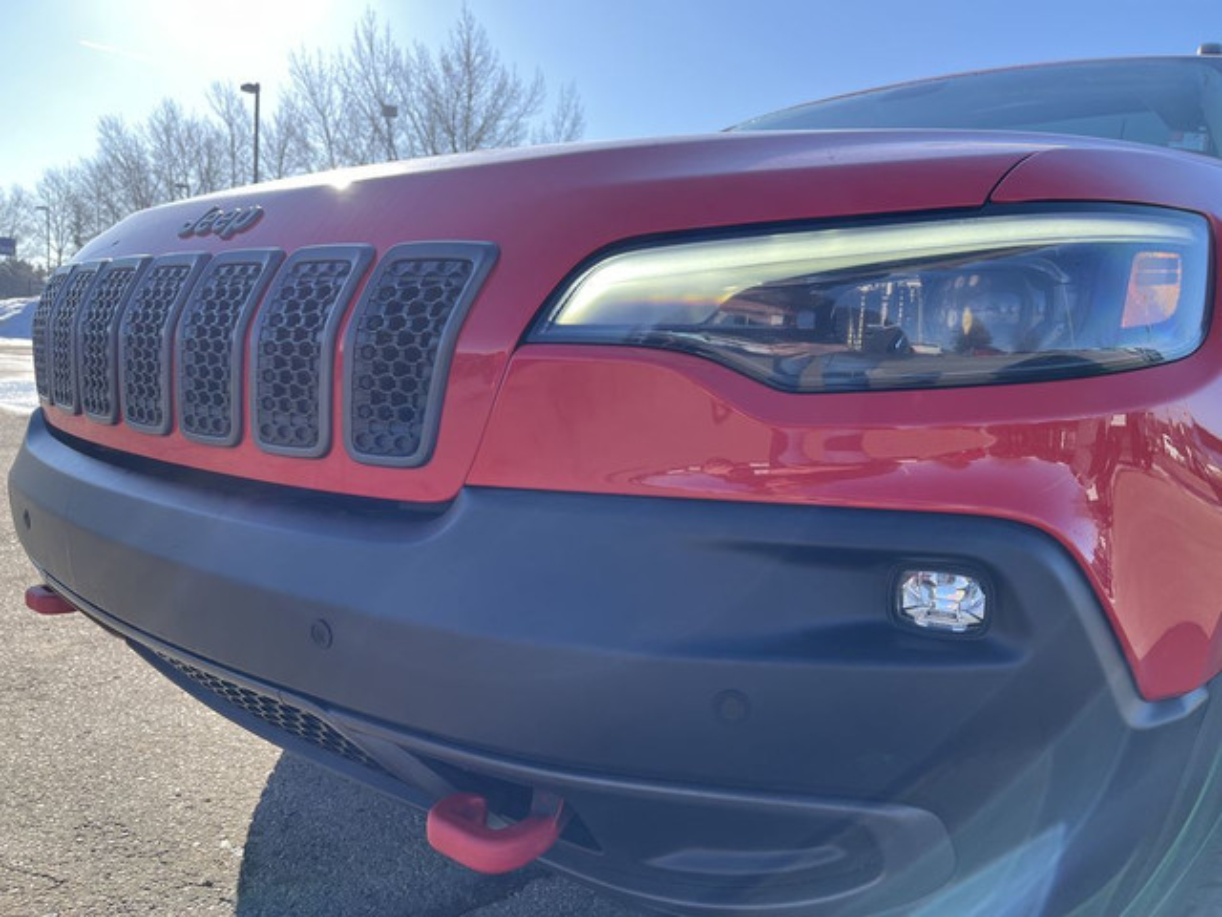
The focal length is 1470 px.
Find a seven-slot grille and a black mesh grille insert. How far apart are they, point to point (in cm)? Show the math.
Seven-slot grille: at (289, 354), depth ≈ 158.8 cm
Black mesh grille insert: at (275, 713), depth ≈ 167.4 cm
Difference in the image plane ≈ 40.3 cm
Depth difference = 167.4 - 158.8 = 8.6 cm
Distance = √(difference in the image plane² + depth difference²) = √(40.3² + 8.6²) = 41.2 cm
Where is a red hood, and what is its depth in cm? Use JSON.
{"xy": [545, 247], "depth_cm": 145.3}
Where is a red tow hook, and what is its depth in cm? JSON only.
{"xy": [487, 841], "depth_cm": 141.5}
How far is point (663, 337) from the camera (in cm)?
138.7
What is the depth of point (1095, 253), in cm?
134.6
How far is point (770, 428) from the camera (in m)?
1.321
